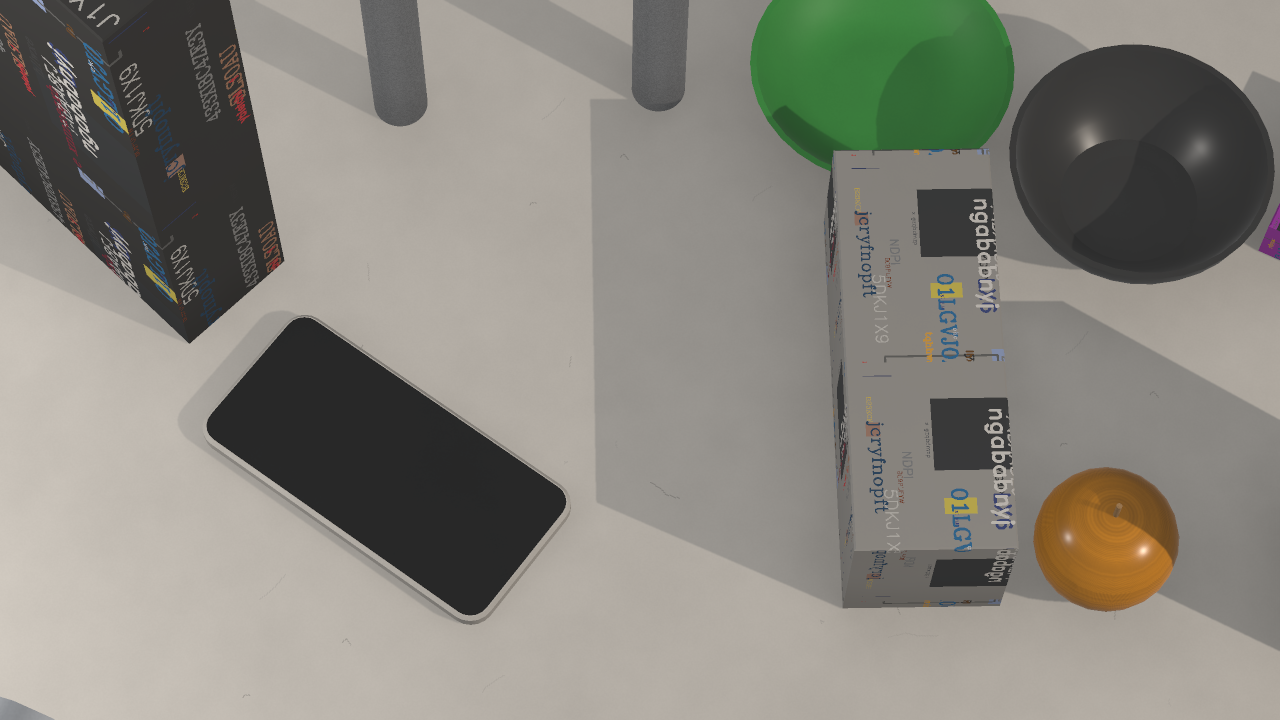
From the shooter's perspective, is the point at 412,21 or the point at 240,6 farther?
the point at 240,6

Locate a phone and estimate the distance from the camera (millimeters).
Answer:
(387, 469), 1388 millimeters

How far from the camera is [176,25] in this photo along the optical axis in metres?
1.210

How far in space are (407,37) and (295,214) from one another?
0.351 feet

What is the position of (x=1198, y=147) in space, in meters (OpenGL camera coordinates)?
(0.260, 0.099, -1.455)

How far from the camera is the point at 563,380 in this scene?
1.416 m

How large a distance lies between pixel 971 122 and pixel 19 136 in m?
0.435

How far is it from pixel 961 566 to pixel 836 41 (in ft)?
0.952

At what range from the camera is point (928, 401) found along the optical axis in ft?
4.380

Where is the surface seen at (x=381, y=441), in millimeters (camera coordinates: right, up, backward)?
(-115, -36, -1394)

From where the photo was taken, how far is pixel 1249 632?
1369 mm

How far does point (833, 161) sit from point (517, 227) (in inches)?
6.18

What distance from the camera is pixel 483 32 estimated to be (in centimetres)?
149.1

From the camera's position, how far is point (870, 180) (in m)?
1.379

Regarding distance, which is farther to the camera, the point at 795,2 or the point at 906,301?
the point at 795,2

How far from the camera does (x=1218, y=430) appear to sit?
1.409m

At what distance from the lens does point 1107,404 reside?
55.65 inches
